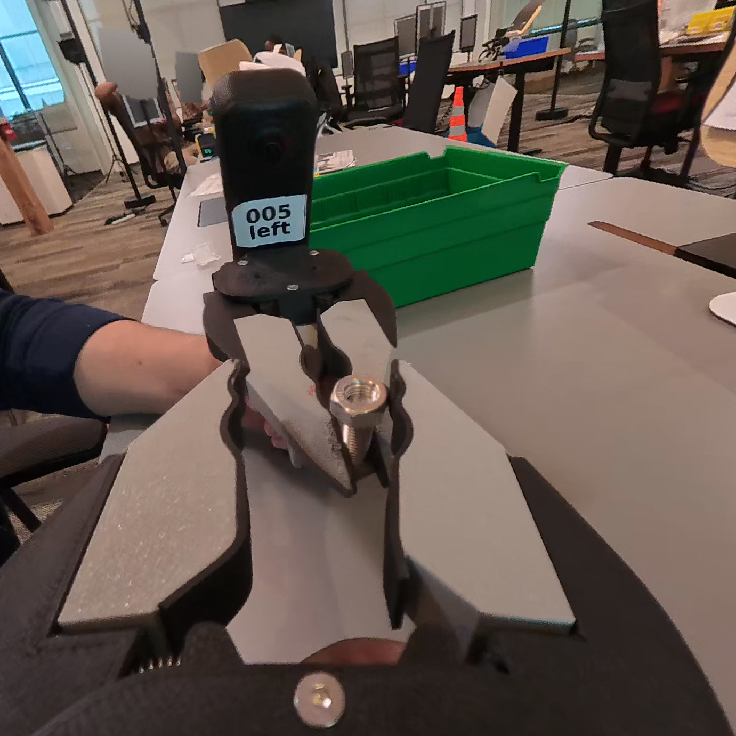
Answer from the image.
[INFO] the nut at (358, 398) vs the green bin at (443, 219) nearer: The nut.
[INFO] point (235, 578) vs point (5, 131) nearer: Point (235, 578).
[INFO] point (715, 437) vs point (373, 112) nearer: Point (715, 437).
